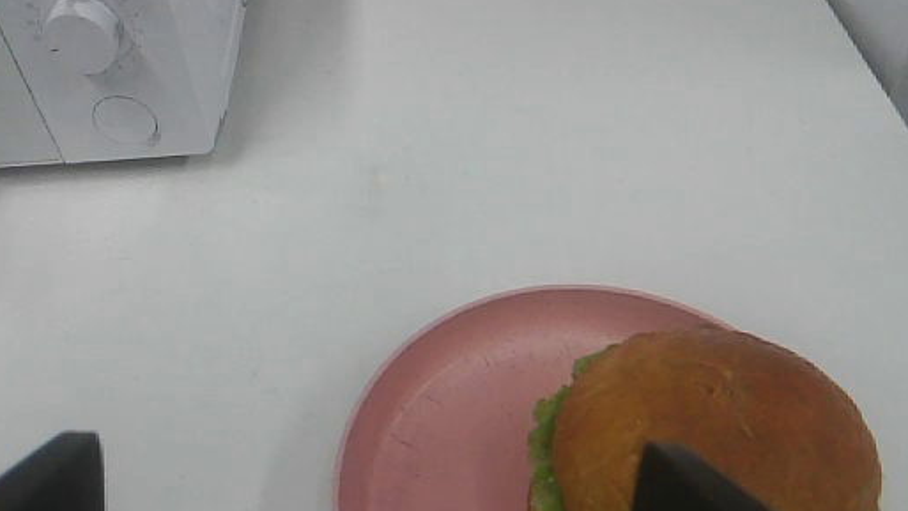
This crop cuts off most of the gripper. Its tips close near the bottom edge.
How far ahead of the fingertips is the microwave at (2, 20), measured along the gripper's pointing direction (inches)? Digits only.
15.1
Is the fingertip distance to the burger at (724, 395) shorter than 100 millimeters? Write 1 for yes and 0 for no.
0
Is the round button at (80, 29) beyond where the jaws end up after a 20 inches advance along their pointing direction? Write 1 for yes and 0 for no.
0
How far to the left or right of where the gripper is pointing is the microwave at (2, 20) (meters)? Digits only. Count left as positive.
0.186
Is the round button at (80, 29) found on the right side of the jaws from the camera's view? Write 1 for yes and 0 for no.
0
